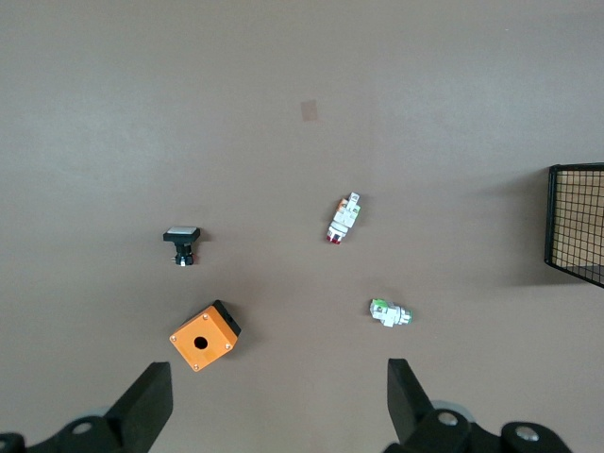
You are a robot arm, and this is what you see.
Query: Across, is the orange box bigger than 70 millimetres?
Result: Yes.
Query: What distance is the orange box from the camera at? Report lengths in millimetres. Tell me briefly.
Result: Roughly 564 millimetres.
